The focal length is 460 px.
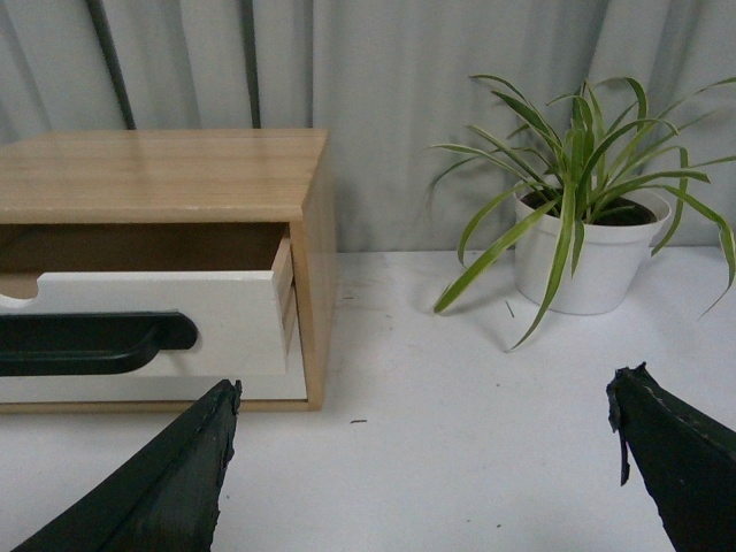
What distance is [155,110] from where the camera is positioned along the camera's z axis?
1.893ft

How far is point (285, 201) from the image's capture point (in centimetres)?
33.9

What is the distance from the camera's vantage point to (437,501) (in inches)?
14.10

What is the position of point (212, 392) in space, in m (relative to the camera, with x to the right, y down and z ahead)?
(-0.032, 0.022, 0.092)

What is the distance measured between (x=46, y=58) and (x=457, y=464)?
2.079 feet

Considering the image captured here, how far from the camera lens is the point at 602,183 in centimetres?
54.5

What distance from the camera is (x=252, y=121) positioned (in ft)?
1.933

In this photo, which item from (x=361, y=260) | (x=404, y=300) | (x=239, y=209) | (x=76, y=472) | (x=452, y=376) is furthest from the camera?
(x=361, y=260)

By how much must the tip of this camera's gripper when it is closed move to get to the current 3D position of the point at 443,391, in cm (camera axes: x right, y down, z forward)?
(6.7, 8.9, 36.1)

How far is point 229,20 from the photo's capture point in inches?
20.47

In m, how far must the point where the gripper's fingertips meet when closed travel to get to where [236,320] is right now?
0.211

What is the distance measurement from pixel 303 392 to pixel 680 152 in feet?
1.799

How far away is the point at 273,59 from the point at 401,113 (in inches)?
6.76

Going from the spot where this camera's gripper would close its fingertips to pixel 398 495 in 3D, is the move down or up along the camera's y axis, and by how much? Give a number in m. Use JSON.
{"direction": "down", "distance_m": 0.148}

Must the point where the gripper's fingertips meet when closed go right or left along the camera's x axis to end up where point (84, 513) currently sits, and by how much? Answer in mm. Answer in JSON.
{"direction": "left", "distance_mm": 48}

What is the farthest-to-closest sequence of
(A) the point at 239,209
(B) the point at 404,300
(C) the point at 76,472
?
(B) the point at 404,300 > (C) the point at 76,472 > (A) the point at 239,209

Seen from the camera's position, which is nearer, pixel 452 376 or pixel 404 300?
pixel 452 376

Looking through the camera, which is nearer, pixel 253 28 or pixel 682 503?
pixel 682 503

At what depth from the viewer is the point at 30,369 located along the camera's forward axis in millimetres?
266

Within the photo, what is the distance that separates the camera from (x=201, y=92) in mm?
561

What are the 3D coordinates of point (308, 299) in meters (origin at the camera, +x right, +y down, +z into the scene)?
(-0.048, 0.015, 0.369)

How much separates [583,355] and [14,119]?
2.467 ft

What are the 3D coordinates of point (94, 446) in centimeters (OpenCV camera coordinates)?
(-24.5, 14.8, 40.7)

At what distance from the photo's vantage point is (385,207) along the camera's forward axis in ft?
2.211

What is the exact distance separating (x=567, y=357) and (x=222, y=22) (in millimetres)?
542

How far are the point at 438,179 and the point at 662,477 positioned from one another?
0.590 metres

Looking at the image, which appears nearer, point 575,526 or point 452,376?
point 575,526
